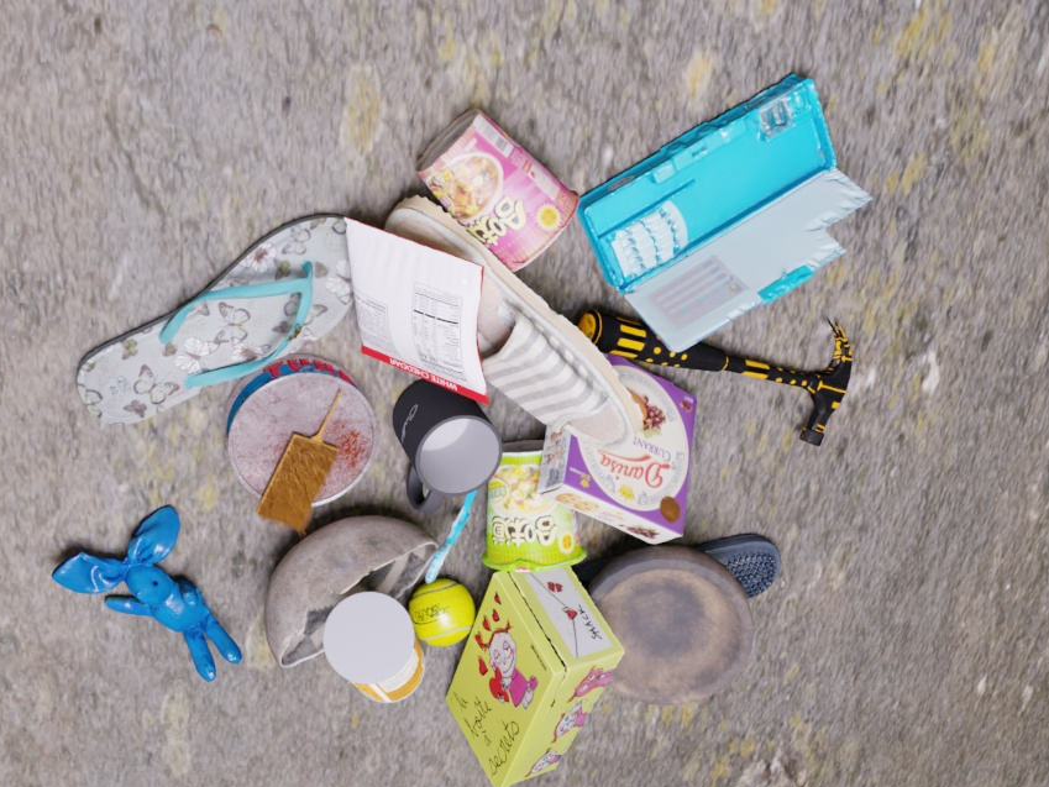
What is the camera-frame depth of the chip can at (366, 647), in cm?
102.4
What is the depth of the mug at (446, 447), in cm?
101.2
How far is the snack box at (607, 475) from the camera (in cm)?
103.9
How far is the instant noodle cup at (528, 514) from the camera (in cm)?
105.7
